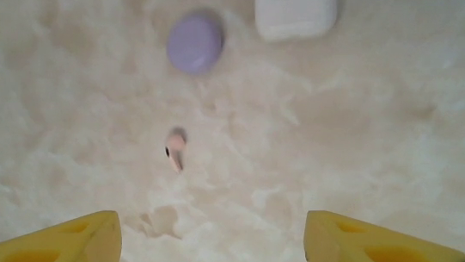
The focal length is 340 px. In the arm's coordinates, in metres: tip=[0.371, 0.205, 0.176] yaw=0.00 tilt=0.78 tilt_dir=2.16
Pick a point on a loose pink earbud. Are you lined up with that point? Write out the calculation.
Loose pink earbud: at (175, 149)
Going straight down, the gripper lands at: (325, 186)
Error right in the picture ≈ -0.120 m
Error up in the picture ≈ 0.027 m
Picture right, in the arm's axes = (cos(yaw), sin(yaw)) = (cos(0.00), sin(0.00)) = (1.000, 0.000)
Picture up, in the arm's axes = (-sin(yaw), cos(yaw)) = (0.000, 1.000)
Move = error right × picture right + error up × picture up = -0.120 × (1.000, 0.000) + 0.027 × (0.000, 1.000) = (-0.120, 0.027) m
Target = tip + move = (0.371, 0.205) + (-0.120, 0.027) = (0.251, 0.232) m
Length of the move = √((-0.120)² + 0.027²) = 0.123 m
Lined up (within 0.02 m)? 0.123 ≥ 0.02, so no
